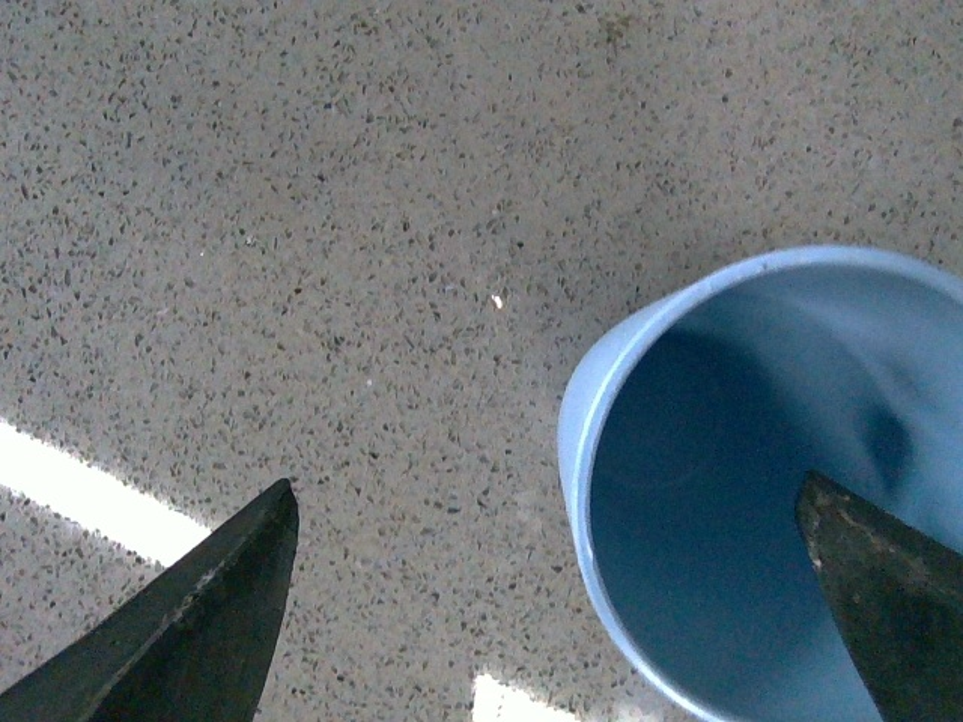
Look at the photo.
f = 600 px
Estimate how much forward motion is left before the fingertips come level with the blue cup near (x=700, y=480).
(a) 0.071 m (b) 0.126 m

a

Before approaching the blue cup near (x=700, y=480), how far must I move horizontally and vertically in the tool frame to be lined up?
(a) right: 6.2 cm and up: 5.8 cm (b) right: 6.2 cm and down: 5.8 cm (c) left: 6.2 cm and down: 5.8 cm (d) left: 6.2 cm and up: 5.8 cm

b

